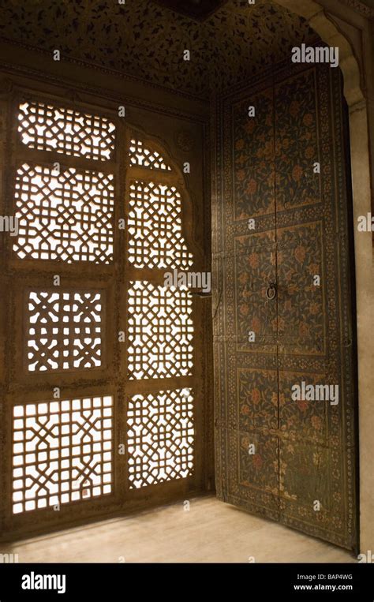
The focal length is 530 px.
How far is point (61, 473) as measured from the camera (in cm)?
402

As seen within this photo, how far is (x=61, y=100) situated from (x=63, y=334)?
186 centimetres

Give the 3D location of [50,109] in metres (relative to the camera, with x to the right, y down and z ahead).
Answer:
(-1.08, -1.52, 4.17)

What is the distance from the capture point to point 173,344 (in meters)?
4.72

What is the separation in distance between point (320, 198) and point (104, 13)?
7.16 ft

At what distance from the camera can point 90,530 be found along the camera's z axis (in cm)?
393

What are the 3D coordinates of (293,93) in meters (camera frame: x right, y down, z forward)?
(0.82, -1.60, 4.05)

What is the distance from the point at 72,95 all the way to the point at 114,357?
7.05 ft

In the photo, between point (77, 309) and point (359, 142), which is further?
point (77, 309)

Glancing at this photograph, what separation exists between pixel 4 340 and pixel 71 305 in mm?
580

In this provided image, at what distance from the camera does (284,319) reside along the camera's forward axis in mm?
4035

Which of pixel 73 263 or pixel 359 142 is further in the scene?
pixel 73 263

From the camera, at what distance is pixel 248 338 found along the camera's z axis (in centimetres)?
432

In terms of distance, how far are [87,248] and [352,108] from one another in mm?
2223

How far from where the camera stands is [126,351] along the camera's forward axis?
4.42 meters

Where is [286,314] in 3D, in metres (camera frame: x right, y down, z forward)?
(0.76, 0.10, 4.03)

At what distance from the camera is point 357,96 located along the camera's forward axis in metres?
3.43

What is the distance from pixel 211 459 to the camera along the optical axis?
16.0 feet

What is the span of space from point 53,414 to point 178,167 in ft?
7.98

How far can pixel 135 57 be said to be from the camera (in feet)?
14.6
